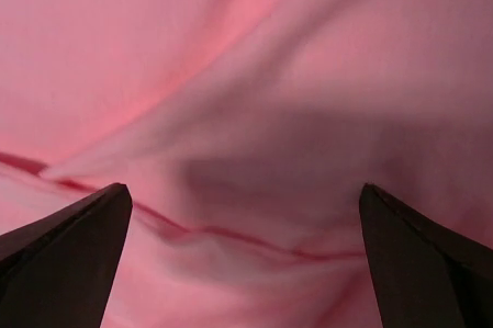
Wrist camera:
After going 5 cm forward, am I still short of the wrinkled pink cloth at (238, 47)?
Nope

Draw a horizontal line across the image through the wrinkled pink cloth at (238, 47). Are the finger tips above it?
Nope

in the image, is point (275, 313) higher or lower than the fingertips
Lower

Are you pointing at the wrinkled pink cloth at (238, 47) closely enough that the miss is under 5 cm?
Yep

